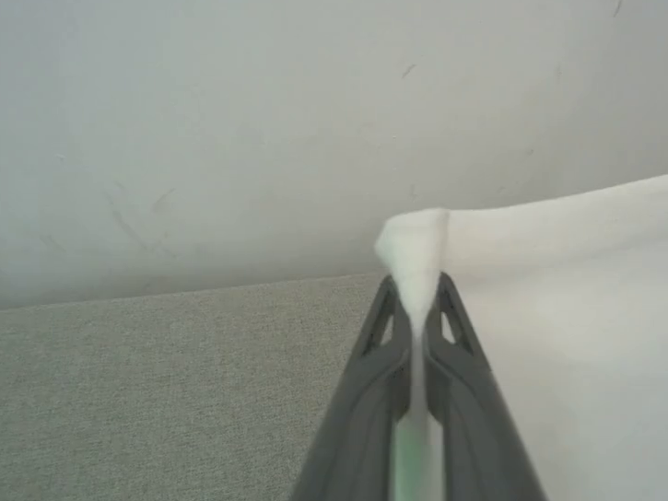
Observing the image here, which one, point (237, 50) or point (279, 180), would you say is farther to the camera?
point (279, 180)

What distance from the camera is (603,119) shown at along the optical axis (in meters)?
0.397

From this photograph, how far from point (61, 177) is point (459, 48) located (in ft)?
1.111

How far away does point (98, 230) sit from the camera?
18.20 inches

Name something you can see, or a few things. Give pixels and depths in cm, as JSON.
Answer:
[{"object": "wall", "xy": [214, 64], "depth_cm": 34.8}]

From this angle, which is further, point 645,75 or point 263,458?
point 645,75

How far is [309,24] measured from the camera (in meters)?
0.326

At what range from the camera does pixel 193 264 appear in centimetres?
50.3

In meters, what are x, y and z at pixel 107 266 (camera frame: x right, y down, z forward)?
(-0.216, 0.014, 0.497)

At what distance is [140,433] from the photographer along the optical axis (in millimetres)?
282

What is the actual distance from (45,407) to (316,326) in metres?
0.157

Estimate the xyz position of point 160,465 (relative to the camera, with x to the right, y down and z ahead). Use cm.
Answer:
(-8.9, 11.3, 26.8)

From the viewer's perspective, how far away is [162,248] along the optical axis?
48.4 cm

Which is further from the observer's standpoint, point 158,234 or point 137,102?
point 158,234

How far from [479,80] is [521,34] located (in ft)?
0.161

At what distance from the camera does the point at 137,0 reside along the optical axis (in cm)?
31.3

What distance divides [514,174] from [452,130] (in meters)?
0.094

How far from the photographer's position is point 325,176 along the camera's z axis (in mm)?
431
